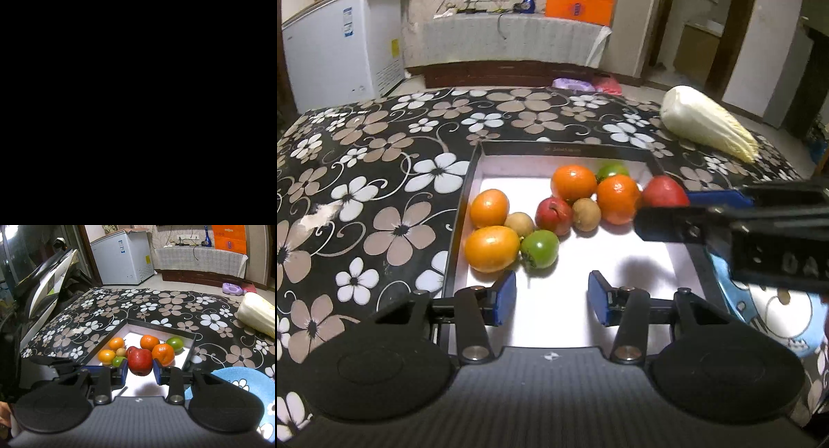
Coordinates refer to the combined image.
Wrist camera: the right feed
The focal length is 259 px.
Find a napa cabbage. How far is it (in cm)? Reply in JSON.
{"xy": [705, 123], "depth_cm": 33.1}
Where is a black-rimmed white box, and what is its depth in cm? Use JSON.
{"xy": [470, 193], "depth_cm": 20.0}
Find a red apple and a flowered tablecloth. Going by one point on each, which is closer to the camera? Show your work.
Red apple: at (554, 217), depth ~ 19.4 cm
Flowered tablecloth: at (381, 172), depth ~ 24.4 cm
Depths: 19.4 < 24.4
Closer: red apple
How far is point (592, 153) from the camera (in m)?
0.24
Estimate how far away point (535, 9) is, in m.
1.37
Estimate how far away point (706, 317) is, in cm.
7.4
